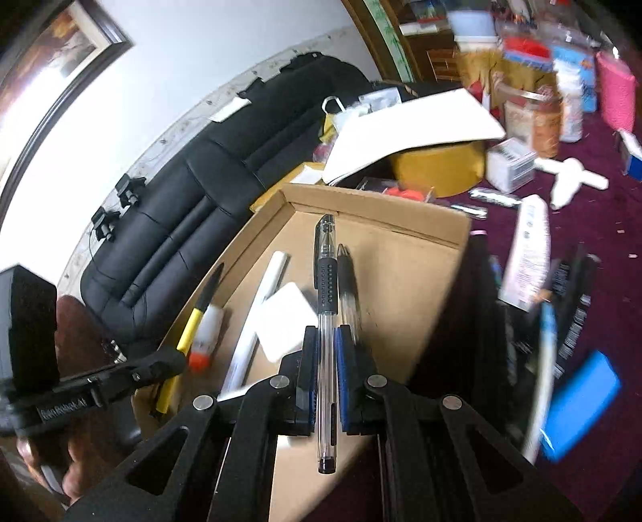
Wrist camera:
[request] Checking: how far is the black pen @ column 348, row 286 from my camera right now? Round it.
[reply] 19cm
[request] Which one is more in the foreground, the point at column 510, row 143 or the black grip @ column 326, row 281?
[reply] The black grip @ column 326, row 281
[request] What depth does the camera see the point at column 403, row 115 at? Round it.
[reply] 25cm
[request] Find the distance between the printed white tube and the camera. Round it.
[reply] 13cm
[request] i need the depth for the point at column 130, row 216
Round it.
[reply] 80cm
